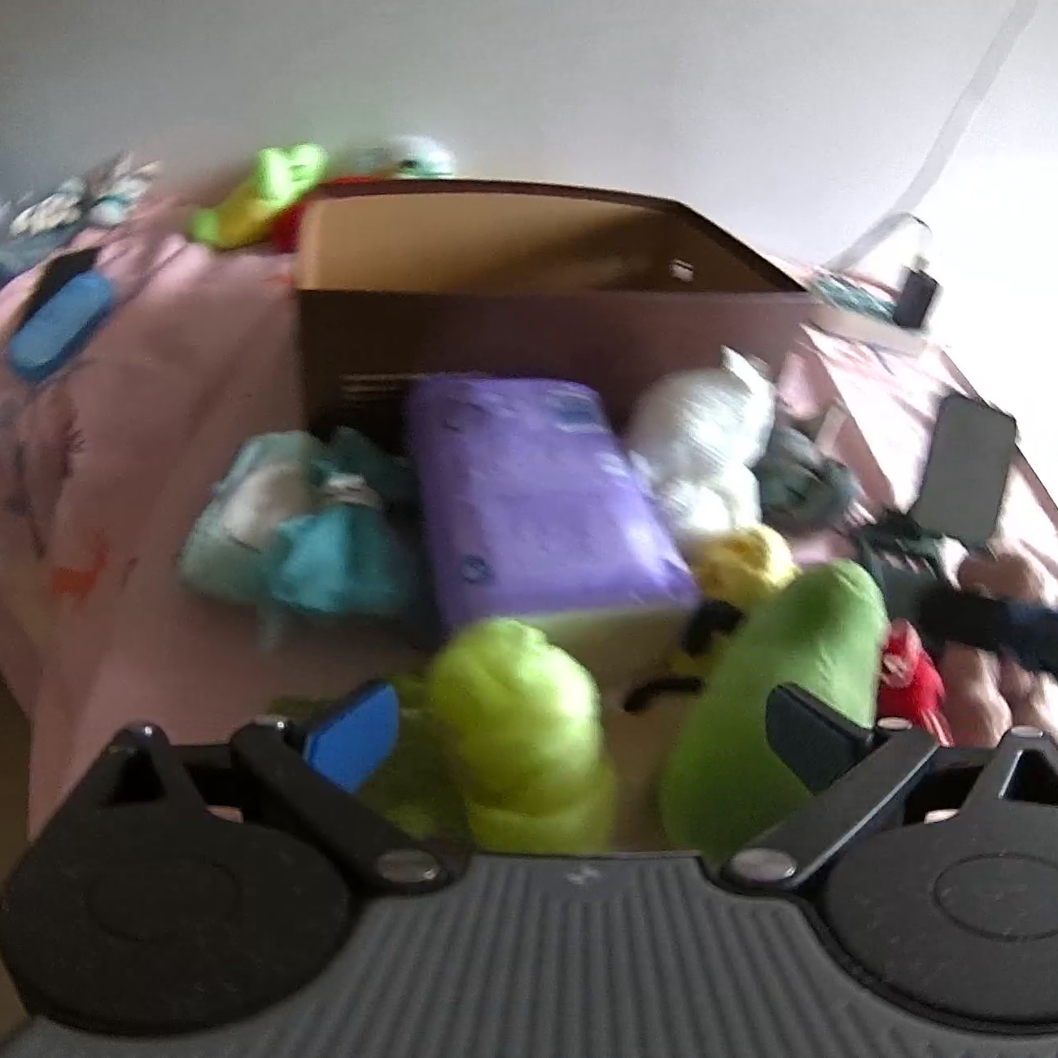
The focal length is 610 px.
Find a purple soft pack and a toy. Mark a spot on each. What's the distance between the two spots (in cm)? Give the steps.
Purple soft pack: pixel (544, 531), depth ≈ 21.3 cm
Toy: pixel (517, 703), depth ≈ 17.8 cm
Difference across the image ≈ 5.3 cm
Depth difference = 21.3 - 17.8 = 3.5 cm
Total distance = √(difference across the image² + depth difference²) = √(5.3² + 3.5²) = 6.4 cm
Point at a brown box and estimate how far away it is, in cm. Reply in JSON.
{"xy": [561, 306], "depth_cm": 27.8}
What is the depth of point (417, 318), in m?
0.269
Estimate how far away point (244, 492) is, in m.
0.238
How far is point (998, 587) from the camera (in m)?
0.303
